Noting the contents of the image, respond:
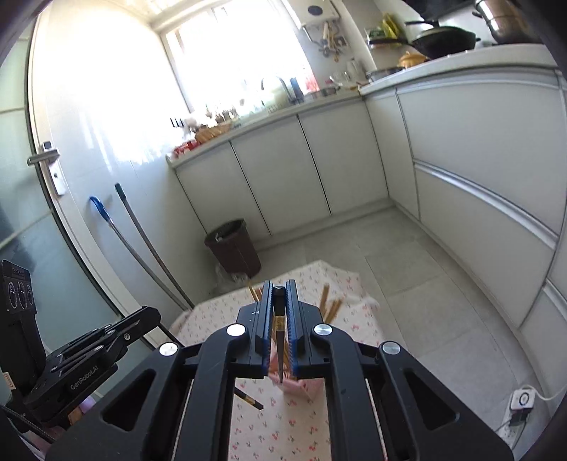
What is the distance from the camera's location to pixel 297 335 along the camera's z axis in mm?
76

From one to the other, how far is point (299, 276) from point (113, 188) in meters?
0.82

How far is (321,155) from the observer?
1.16m

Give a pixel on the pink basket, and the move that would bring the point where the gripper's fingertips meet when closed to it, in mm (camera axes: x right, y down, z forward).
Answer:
[304, 386], offset (40, 214, 168)

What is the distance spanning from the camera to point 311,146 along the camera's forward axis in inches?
44.95

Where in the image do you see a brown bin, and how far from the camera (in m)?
(232, 248), 1.122 m

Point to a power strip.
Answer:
[508,433]

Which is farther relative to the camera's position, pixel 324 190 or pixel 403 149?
pixel 324 190

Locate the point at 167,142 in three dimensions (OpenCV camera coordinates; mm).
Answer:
(-728, -602, 1198)

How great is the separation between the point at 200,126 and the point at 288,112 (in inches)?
35.39

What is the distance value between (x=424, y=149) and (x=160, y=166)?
130.9 centimetres

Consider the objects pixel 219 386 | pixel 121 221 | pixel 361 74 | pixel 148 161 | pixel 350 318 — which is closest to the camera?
pixel 219 386

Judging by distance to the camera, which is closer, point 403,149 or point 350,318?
point 350,318

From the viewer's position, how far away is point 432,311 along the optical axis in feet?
2.00

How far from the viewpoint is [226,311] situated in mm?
646

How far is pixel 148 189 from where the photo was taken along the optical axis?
94.0cm

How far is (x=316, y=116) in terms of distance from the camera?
106.1cm

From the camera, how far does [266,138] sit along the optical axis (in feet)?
3.69

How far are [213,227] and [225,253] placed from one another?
1.049ft

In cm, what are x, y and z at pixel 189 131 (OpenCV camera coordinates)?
(-73.2, -83.9, 152.4)
